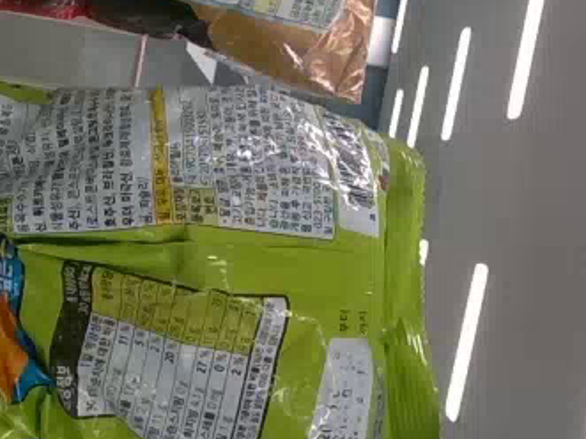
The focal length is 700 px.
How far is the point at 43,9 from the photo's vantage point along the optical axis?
231mm

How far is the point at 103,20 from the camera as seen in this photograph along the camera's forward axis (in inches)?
9.52

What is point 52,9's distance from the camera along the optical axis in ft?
0.76

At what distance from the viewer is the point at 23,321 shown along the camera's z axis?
140 millimetres
